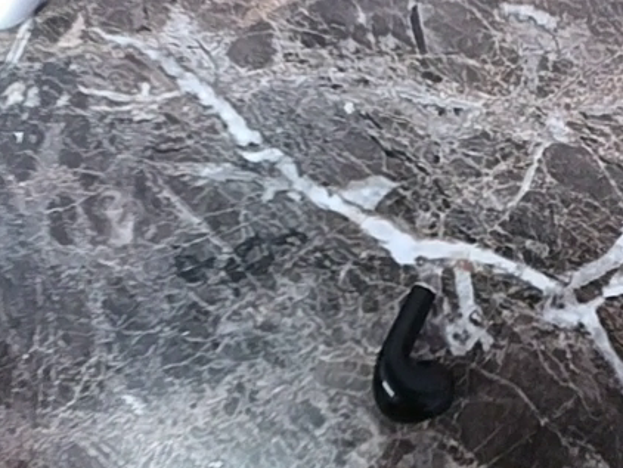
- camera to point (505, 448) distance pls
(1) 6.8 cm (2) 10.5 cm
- 2
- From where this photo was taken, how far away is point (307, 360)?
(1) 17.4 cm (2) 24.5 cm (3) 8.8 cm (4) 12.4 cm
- 4
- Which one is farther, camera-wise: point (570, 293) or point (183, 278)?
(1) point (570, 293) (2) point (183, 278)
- 2
